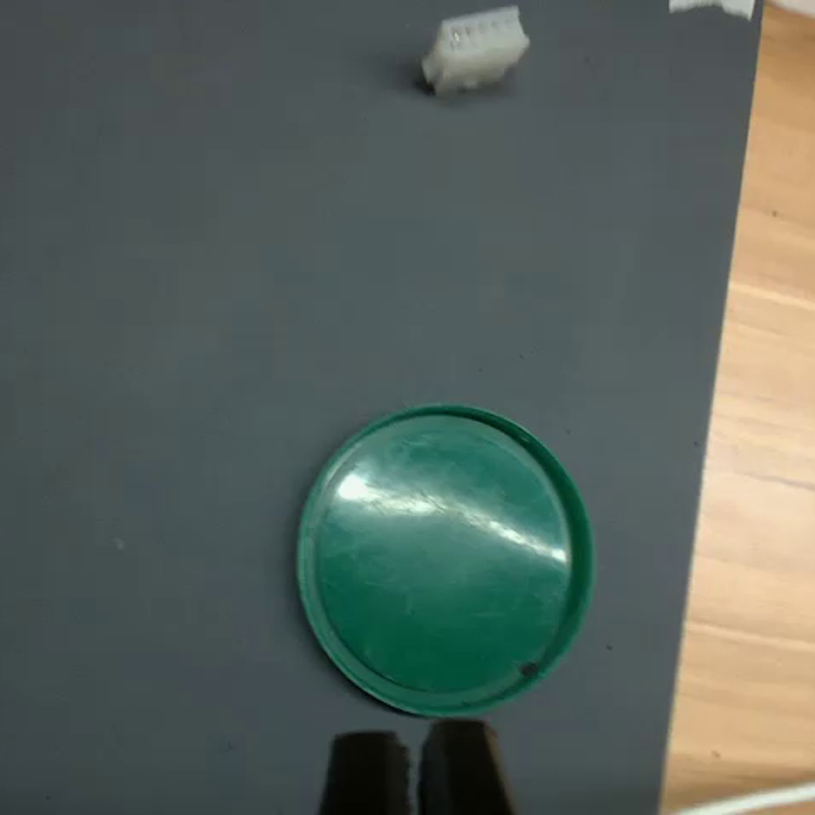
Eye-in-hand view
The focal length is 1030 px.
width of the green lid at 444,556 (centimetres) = 8.7
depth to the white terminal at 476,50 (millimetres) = 304
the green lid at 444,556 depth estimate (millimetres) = 298
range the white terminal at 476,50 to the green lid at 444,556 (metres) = 0.148
